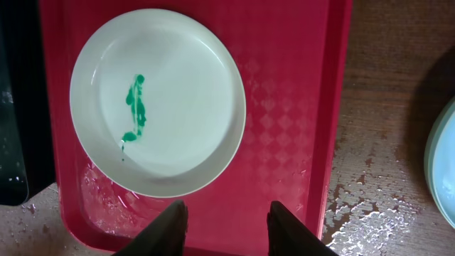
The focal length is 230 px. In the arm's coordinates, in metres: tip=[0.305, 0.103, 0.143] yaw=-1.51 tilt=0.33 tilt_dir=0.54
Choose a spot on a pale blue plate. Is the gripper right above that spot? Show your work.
Pale blue plate: pixel (443, 167)
Going straight down, the gripper lands at: (248, 141)
Offset right in the picture ≈ 0.179 m
Offset up in the picture ≈ -0.017 m
Picture right, in the arm's axes = (cos(yaw), sin(yaw)) = (cos(-1.51), sin(-1.51)) = (0.061, -0.998)
Picture up, in the arm's axes = (-sin(yaw), cos(yaw)) = (0.998, 0.061)
Move = offset right × picture right + offset up × picture up = 0.179 × (0.061, -0.998) + (-0.017) × (0.998, 0.061) = (-0.006, -0.180) m
Goal = tip + move = (0.305, 0.103) + (-0.006, -0.180) = (0.299, -0.077) m
Distance to move = √((-0.006)² + (-0.180)²) = 0.180 m
Lined up (within 0.02 m)? 0.180 ≥ 0.02, so no
